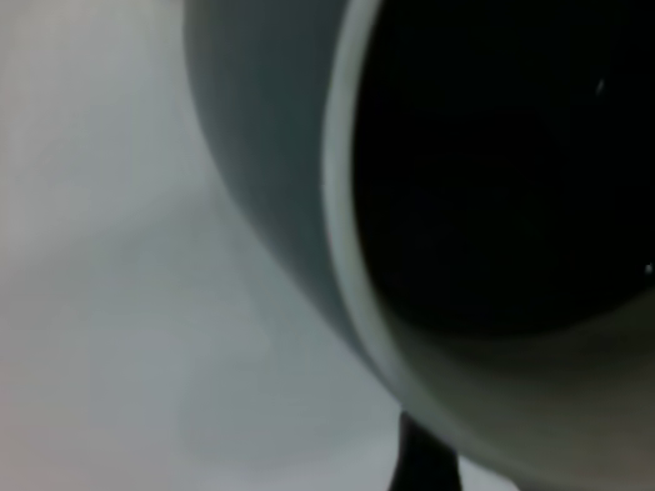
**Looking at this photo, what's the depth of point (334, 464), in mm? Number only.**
209

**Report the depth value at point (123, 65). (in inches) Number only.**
6.1

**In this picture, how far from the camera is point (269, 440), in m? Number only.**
0.200

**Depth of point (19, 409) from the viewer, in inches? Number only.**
7.0

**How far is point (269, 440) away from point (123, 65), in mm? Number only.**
102

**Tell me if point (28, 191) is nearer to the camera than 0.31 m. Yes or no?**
Yes.

